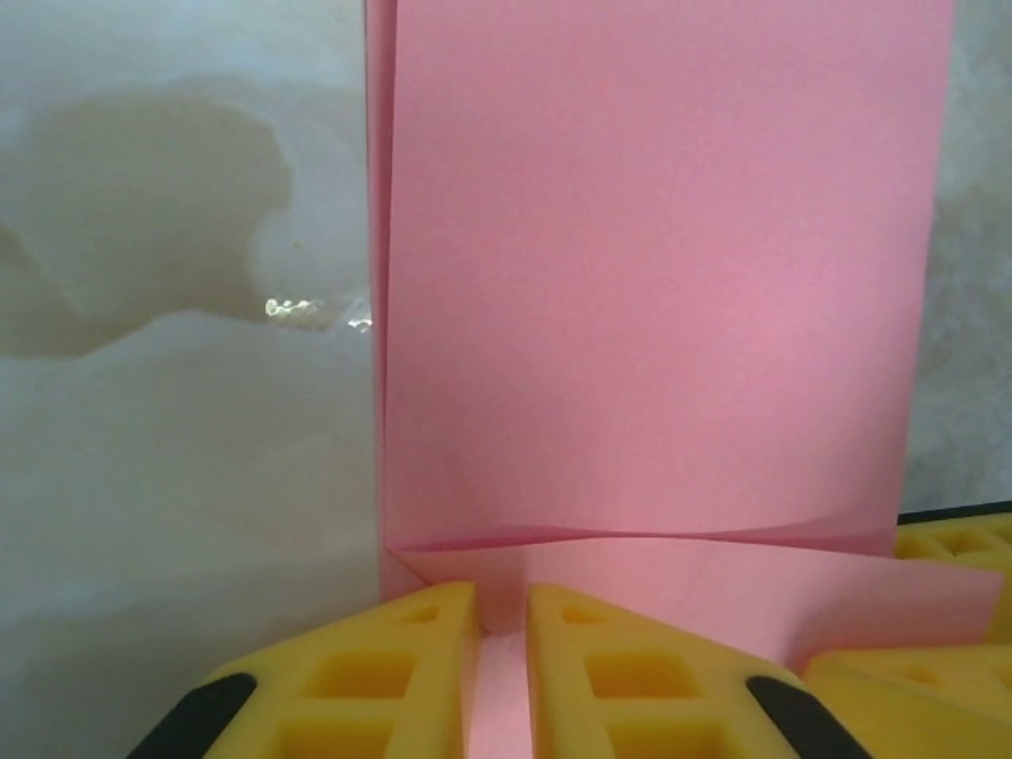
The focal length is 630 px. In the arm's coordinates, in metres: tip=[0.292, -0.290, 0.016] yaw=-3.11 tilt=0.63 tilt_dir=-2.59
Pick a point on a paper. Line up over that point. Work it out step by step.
Paper: at (649, 317)
Where the gripper would land: (499, 610)
Error right in the picture ≈ 0.027 m
Error up in the picture ≈ 0.044 m
Picture right, in the arm's axes = (cos(yaw), sin(yaw)) = (cos(-3.11), sin(-3.11)) = (-1.000, -0.032)
Picture up, in the arm's axes = (-sin(yaw), cos(yaw)) = (0.032, -1.000)
Move = error right · picture right + error up · picture up = 0.027 · (-1.000, -0.032) + 0.044 · (0.032, -1.000) = (-0.026, -0.045) m
Goal = tip + move = (0.292, -0.290) + (-0.026, -0.045) = (0.266, -0.335) m
Length of the move = √((-0.026)² + (-0.045)²) = 0.052 m
Lined up already (within 0.02 m)? 0.052 ≥ 0.02, so no
